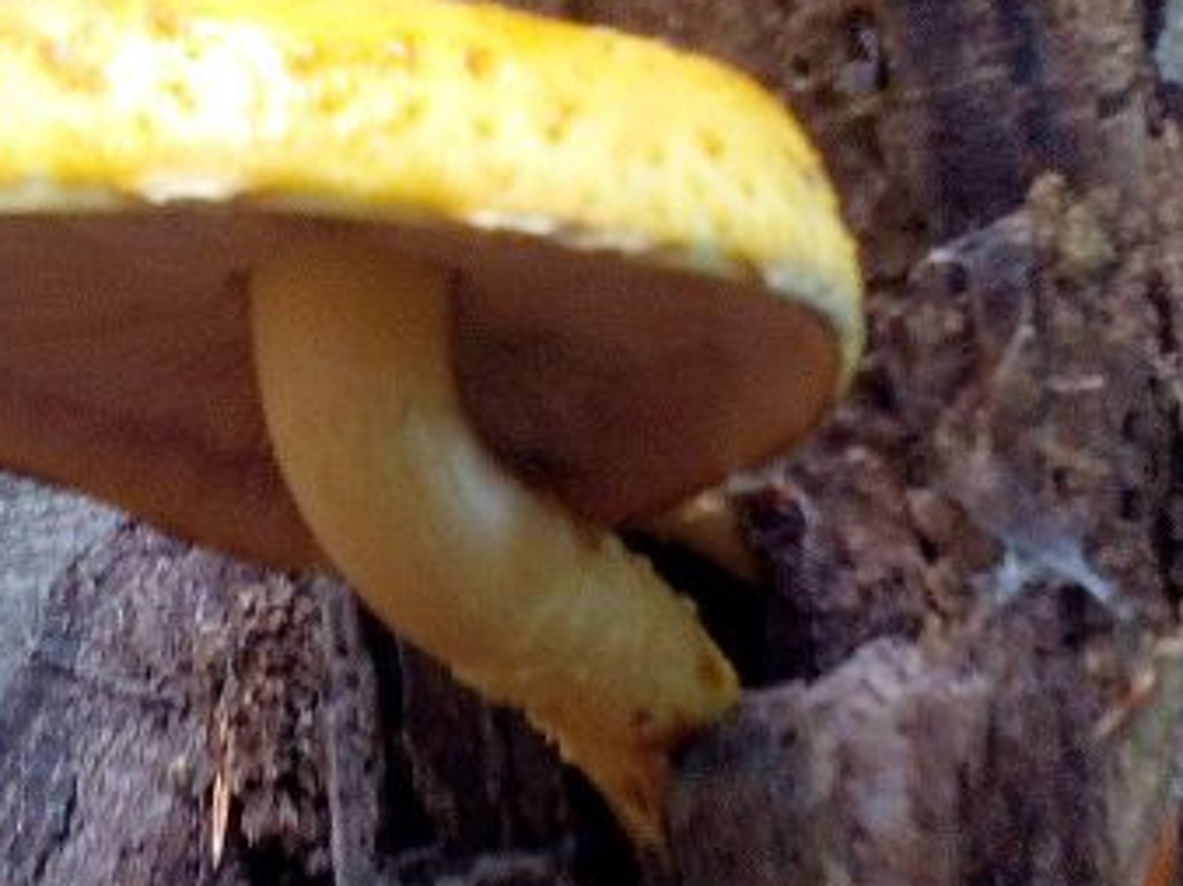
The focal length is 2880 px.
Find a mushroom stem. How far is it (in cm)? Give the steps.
Location: (470, 527)
Edges: (260, 267), (666, 793)
Span in pixels = sqrt((666 - 260)^2 + (793 - 267)^2) = 664 px
Actual span ≈ 7.5 cm
Depth = focal length * actual span / span in pixels = 2880 * 7.5 / 664 = 32.5 cm
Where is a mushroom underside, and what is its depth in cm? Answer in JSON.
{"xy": [187, 393], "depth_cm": 36.5}
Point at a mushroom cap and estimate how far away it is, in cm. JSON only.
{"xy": [267, 141], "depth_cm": 26.9}
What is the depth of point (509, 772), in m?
0.398
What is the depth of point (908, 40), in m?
0.366
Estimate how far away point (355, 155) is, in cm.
26.9
